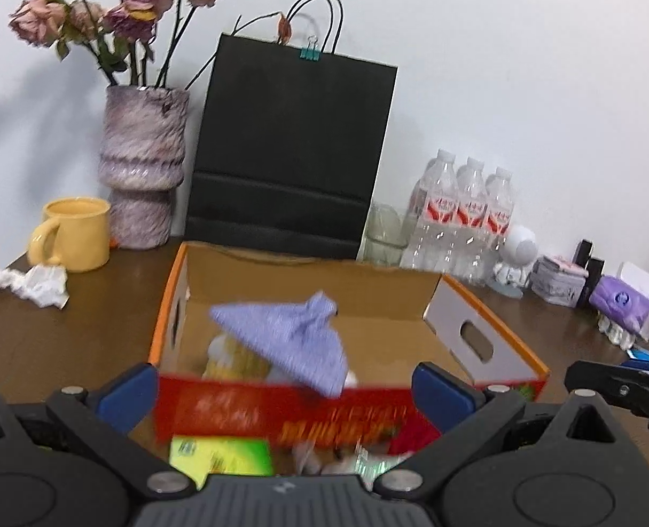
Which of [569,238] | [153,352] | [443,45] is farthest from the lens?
[569,238]

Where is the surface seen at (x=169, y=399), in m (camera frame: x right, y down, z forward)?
(-0.095, 0.085, 0.225)

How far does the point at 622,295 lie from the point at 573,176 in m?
0.276

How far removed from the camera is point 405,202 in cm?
70.3

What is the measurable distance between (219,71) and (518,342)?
1.591 ft

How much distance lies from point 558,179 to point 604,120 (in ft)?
0.656

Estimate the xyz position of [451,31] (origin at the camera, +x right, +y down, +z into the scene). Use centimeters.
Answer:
(23.2, -40.5, 59.2)

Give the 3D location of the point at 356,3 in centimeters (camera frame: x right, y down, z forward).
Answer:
(6.3, -42.9, 55.8)

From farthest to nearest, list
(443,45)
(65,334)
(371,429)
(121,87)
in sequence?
1. (443,45)
2. (121,87)
3. (65,334)
4. (371,429)

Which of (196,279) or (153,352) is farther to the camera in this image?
(196,279)

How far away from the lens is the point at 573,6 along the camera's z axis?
584 mm

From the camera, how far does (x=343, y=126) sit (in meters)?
0.527

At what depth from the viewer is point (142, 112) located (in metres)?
0.465

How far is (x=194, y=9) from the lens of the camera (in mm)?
410

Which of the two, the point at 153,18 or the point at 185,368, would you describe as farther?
the point at 153,18

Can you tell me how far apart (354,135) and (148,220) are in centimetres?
32.1

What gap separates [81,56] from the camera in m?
0.520

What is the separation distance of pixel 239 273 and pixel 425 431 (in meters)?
0.273

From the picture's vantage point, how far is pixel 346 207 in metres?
0.564

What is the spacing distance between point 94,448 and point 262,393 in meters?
0.180

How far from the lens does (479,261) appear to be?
2.377 feet

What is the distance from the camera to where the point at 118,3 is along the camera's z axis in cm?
49.0

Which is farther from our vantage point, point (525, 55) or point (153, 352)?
point (525, 55)
